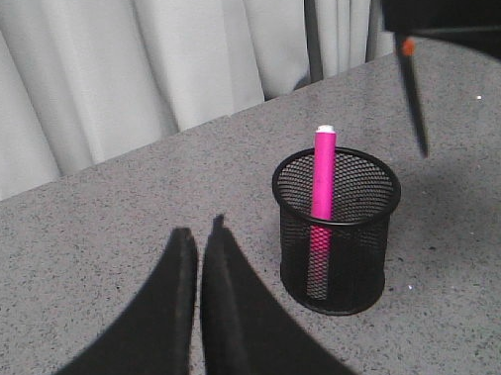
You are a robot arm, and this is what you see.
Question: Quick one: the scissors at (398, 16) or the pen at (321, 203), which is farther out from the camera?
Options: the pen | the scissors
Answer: the pen

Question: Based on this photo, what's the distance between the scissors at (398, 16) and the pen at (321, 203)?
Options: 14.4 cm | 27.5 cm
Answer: 14.4 cm

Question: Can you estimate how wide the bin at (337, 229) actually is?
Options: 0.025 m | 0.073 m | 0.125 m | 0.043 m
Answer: 0.073 m

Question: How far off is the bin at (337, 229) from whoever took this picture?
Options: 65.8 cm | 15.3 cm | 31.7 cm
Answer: 31.7 cm

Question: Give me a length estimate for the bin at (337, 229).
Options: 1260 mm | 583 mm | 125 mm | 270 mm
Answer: 125 mm

